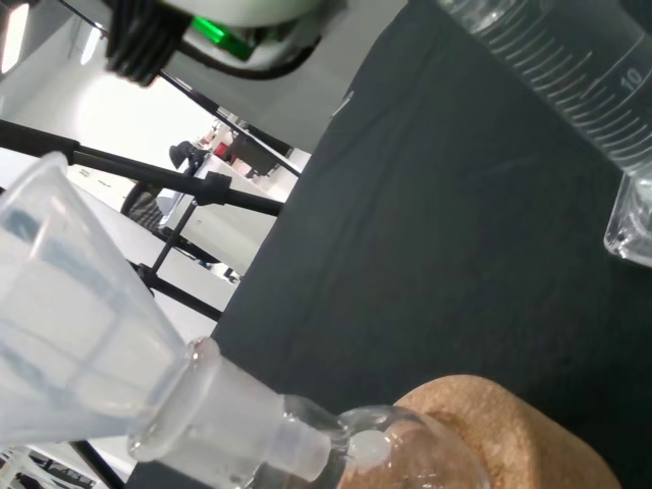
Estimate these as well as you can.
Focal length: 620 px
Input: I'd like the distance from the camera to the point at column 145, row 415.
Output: 11.4 cm
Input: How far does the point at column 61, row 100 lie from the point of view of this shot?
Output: 500.8 cm
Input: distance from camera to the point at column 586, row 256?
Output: 19.1 cm
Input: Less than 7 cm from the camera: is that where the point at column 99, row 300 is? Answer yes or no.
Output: no
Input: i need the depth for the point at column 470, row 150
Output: 32.2 cm
